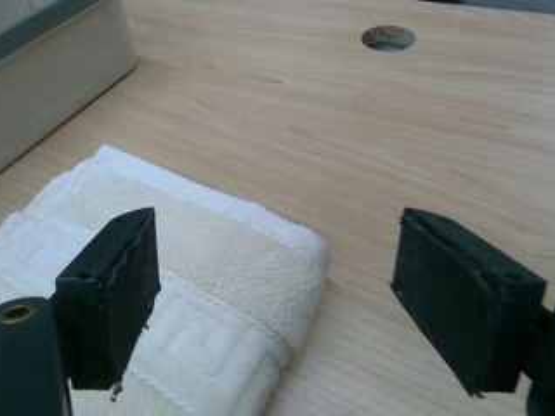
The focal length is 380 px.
[INFO] farther from lens, the surface at (221, 151) or the towel at (224, 286): The surface at (221, 151).
[INFO] distance from camera to the surface at (529, 42): 34 cm.
[INFO] measured depth of the surface at (193, 318): 16 cm.
[INFO] distance camera to the surface at (247, 354): 15 cm.
